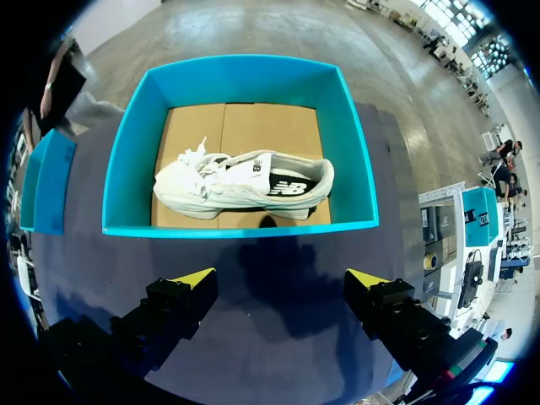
Question: For this photo, is the white sneaker at pixel [245, 186] or point [362, 69] closer to the camera? Use a full sentence.
Answer: Out of the white sneaker at pixel [245, 186] and point [362, 69], closest to the camera is the white sneaker at pixel [245, 186].

Question: Give me the depth of point [239, 89]. Use cm. Use a full sentence.
Answer: Point [239, 89] has a depth from the camera of 29.8 centimeters.

Question: Length of the straight line joining point [245, 135] and the white sneaker at pixel [245, 186]? Use cm. Use a full sentence.
Answer: The 3D distance between point [245, 135] and the white sneaker at pixel [245, 186] comes to 17.5 centimeters.

